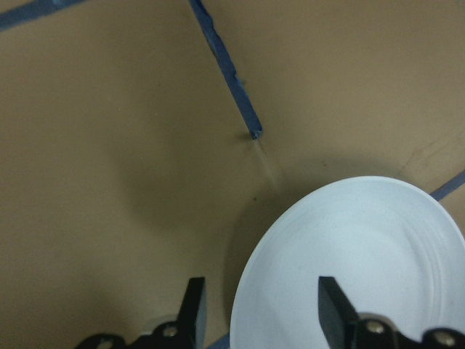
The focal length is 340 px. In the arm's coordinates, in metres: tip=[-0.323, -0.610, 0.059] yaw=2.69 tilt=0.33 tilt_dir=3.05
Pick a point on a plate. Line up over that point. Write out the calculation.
Plate: at (375, 233)
Spot straight below the gripper: (220, 260)
Offset right in the image: about 0.126 m
Offset up in the image: about 0.011 m
Image right, in the arm's axes = (cos(yaw), sin(yaw)) = (cos(2.69), sin(2.69)) = (-0.900, 0.436)
Image up, in the arm's axes = (-sin(yaw), cos(yaw)) = (-0.436, -0.900)
Move = offset right * image right + offset up * image up = 0.126 * (-0.900, 0.436) + 0.011 * (-0.436, -0.900) = (-0.118, 0.045) m
Target = tip + move = (-0.323, -0.610) + (-0.118, 0.045) = (-0.441, -0.565) m
Distance to move = sqrt((-0.118)^2 + 0.045^2) = 0.126 m
Lined up already (within 0.02 m)? 0.126 >= 0.02, so no
